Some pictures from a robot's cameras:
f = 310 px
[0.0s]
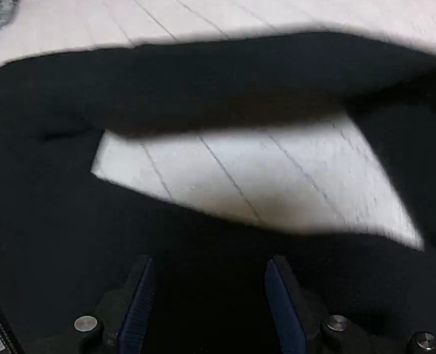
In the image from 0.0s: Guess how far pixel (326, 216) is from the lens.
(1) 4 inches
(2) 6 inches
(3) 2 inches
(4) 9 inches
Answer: (2) 6 inches
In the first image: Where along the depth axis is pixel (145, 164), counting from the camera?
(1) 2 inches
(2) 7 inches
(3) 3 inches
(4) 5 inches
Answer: (2) 7 inches
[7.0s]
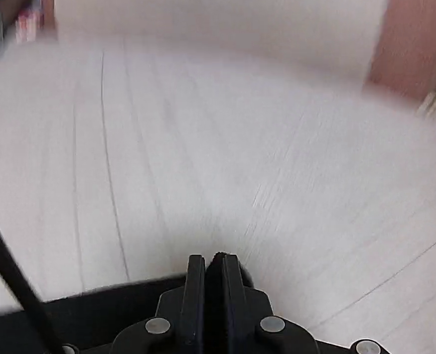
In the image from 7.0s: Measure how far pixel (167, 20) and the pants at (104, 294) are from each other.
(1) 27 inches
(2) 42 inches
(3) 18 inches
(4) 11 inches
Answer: (3) 18 inches
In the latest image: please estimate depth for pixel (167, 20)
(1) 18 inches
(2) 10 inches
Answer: (1) 18 inches
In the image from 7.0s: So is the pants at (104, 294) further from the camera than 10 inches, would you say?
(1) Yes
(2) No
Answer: (2) No
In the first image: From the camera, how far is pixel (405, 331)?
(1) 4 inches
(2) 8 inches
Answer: (1) 4 inches
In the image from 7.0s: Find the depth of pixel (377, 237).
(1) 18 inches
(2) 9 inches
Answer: (2) 9 inches
